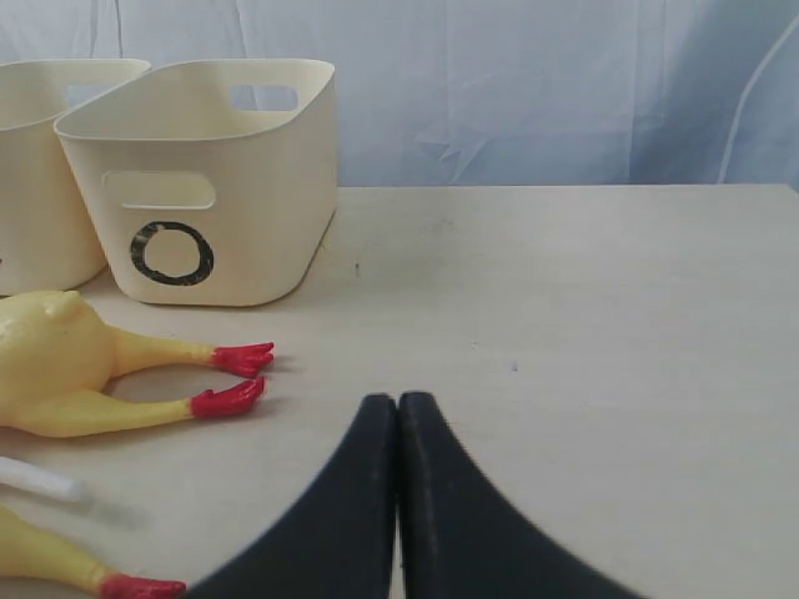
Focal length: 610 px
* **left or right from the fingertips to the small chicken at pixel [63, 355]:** left
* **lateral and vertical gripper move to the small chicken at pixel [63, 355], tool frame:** left by 8 inches, then down by 4 inches
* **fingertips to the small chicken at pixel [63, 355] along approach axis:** 9 inches
